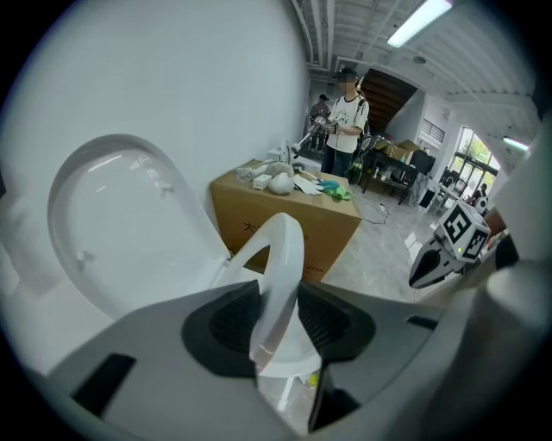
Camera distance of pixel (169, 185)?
It's roughly 27.7 centimetres from the lens.
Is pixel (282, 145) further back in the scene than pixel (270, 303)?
yes
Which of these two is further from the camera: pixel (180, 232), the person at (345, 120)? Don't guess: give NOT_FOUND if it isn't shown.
My answer is the person at (345, 120).
